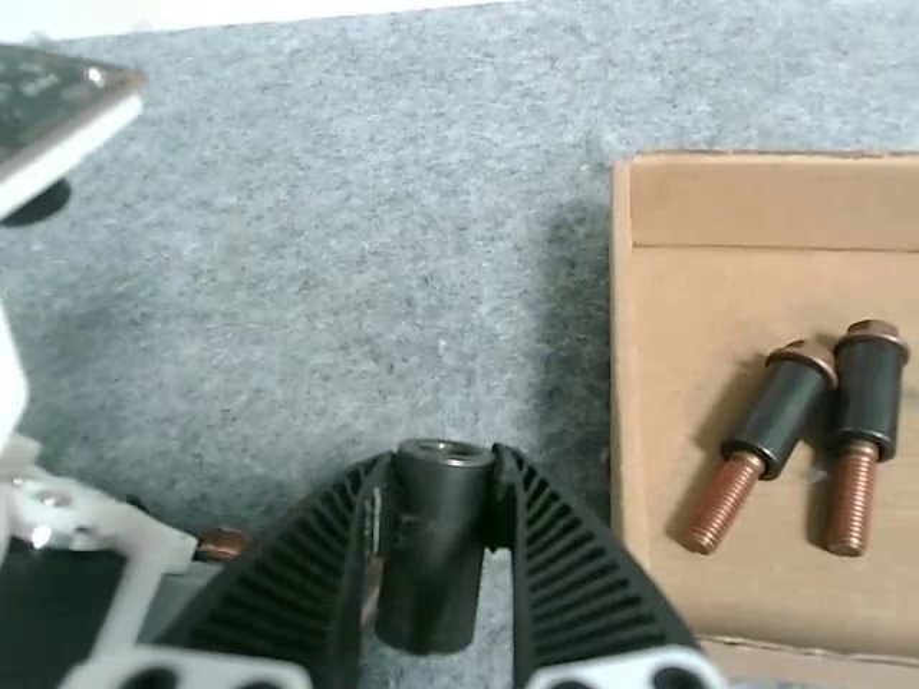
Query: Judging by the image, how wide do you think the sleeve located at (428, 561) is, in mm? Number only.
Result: 17
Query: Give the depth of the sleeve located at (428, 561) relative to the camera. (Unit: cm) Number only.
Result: 12
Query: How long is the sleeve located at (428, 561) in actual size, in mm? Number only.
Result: 39
